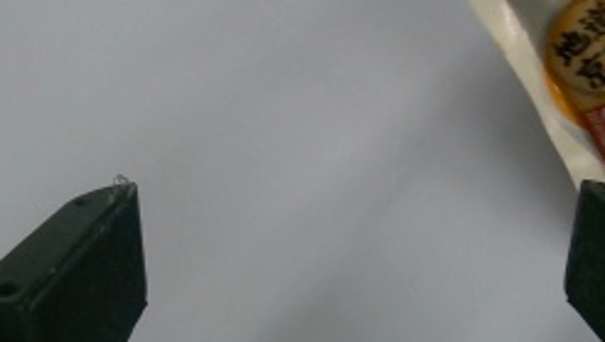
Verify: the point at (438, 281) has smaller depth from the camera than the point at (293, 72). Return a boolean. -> true
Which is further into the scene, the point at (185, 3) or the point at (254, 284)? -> the point at (185, 3)
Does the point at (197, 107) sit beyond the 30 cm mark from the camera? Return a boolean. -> false
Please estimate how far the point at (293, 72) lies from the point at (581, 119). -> 9.9 cm
